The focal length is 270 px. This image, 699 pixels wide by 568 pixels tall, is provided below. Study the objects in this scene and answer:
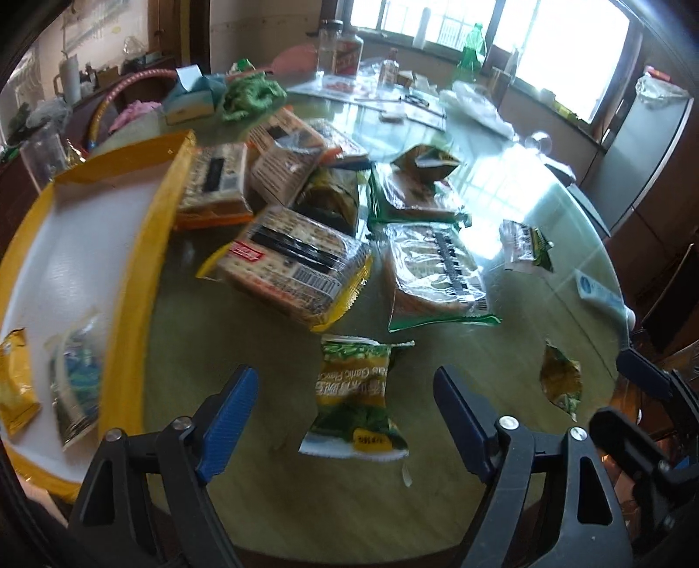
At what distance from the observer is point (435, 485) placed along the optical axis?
0.142 metres

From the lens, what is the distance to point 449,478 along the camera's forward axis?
0.475 feet

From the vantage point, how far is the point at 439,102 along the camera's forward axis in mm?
517

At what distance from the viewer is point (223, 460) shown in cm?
6.8

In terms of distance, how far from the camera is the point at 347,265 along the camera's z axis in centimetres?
16.4

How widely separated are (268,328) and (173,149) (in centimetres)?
22.1

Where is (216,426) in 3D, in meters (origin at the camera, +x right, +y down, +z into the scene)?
(-0.041, 0.041, 0.071)

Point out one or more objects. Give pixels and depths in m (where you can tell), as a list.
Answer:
- glass table [437,503]
- small green-and-yellow pea packet [356,402]: 0.118 m
- yellow tray [144,245]: 0.135 m

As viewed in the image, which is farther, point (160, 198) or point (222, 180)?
point (222, 180)

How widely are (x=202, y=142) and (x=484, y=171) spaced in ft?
1.338

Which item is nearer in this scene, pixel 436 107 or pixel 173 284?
pixel 173 284

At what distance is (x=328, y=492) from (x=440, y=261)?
0.172 m

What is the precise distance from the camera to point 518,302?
23.4cm

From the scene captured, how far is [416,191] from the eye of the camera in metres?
0.225

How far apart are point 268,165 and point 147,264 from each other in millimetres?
127

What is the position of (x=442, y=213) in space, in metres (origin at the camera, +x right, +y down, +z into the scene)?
(0.083, -0.071, 0.216)

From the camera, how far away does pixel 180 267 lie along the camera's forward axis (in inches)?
7.75

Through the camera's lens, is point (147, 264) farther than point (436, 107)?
No
